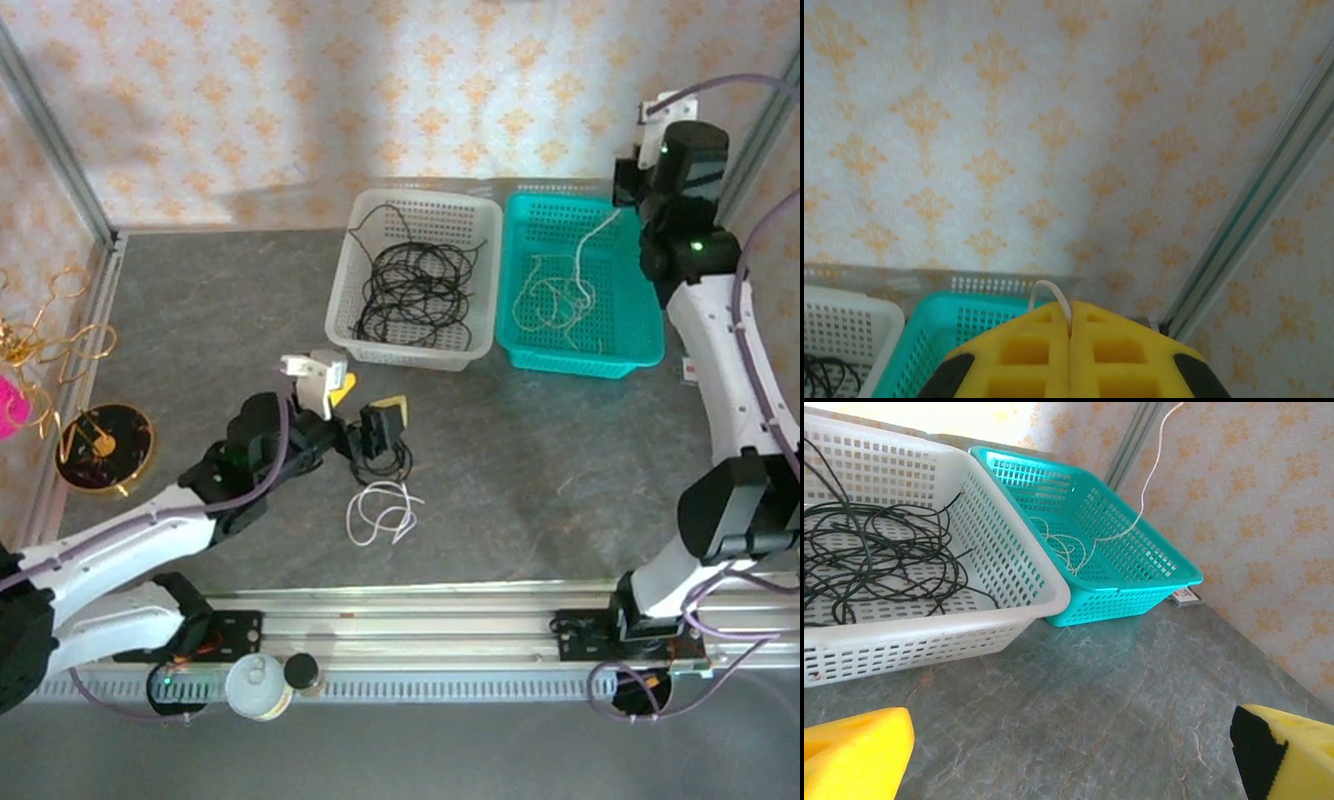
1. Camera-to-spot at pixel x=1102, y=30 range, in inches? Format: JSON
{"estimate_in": 11.9}
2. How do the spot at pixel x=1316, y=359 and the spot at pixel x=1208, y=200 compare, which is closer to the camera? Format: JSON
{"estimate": "spot at pixel x=1316, y=359"}
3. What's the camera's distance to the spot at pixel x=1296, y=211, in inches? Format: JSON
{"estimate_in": 15.1}
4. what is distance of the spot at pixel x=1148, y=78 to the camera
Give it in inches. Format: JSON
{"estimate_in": 13.2}
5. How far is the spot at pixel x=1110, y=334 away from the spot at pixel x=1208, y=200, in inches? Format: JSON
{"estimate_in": 16.3}
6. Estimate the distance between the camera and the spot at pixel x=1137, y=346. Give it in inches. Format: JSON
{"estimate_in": 2.7}
